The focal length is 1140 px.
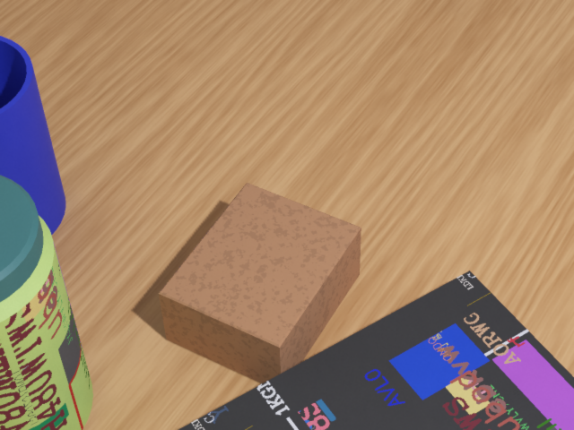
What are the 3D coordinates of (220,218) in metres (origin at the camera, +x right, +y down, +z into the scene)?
(-0.034, 0.002, 0.572)

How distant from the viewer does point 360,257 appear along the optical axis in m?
0.584

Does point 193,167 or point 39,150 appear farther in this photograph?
point 193,167

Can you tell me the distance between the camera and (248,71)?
70.7cm

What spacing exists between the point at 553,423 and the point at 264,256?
6.16 inches

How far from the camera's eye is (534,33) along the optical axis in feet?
2.376

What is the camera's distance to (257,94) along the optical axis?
69.2cm

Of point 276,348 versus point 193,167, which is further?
point 193,167

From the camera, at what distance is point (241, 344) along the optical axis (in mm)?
535

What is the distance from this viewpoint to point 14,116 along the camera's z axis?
55.0cm

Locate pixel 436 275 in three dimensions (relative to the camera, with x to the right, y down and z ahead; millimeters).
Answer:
(78, 32, 594)

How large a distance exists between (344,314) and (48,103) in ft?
0.784

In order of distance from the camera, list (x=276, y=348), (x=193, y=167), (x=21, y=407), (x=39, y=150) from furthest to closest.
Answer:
(x=193, y=167) > (x=39, y=150) > (x=276, y=348) > (x=21, y=407)

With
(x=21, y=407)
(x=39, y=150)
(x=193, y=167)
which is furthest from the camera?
(x=193, y=167)

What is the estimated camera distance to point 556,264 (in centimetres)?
59.7

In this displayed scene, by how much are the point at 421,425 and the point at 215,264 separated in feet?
0.414

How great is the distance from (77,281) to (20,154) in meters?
0.076

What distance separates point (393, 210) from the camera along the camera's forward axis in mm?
626

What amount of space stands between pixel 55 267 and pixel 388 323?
16.6 cm

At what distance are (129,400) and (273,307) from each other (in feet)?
0.276

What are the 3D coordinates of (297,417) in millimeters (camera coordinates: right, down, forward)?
(5, 91, 510)

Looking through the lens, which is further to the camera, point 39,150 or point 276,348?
point 39,150

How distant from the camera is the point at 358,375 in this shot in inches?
20.63
